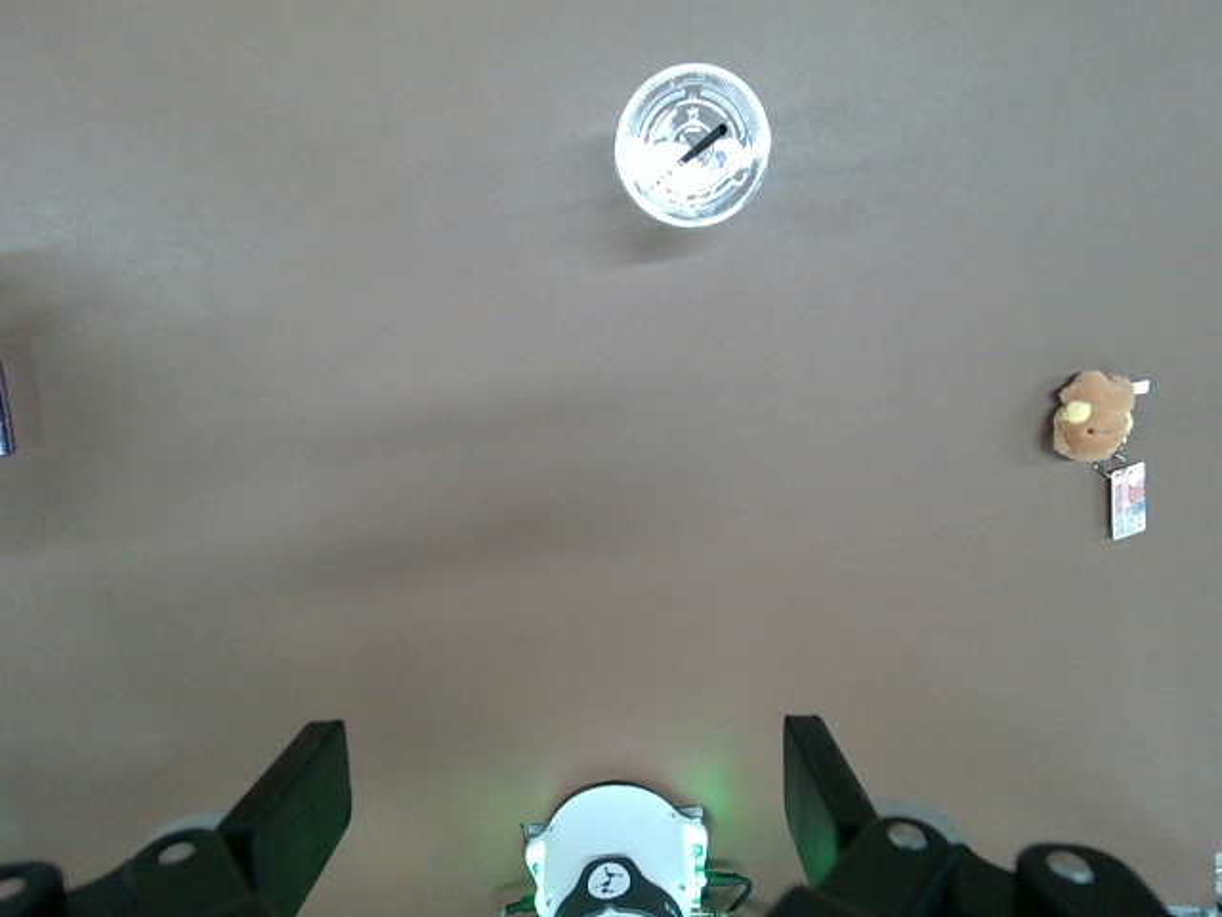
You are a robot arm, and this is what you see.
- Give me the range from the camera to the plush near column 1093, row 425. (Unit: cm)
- Somewhere near 62.1 centimeters.
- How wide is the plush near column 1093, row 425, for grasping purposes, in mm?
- 61 millimeters or so.
